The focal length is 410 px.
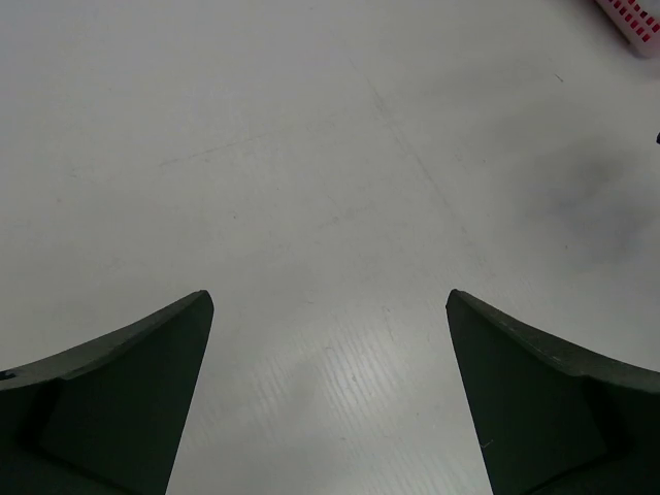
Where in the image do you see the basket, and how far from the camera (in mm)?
(631,21), 475 mm

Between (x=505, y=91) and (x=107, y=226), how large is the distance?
377 mm

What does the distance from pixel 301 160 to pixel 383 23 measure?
0.191 meters

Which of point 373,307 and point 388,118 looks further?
point 388,118

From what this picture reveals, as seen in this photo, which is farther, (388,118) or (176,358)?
(388,118)

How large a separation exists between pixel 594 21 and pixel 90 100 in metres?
0.567

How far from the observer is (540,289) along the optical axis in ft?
1.040

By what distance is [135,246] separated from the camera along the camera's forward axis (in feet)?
0.865

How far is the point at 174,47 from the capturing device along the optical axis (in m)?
0.325

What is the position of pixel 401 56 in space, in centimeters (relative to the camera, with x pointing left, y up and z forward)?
(-7.1, 19.1, 38.3)

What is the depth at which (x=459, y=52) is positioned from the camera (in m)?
0.404

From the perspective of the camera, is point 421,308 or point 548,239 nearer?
point 421,308

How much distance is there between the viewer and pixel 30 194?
262 mm

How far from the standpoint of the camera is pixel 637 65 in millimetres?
467

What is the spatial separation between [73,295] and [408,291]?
21.9 cm

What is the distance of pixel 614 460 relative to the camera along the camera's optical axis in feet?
0.204

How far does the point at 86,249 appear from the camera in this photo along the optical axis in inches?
10.13

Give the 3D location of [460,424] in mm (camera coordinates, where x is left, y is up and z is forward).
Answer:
(-88, -111, 266)
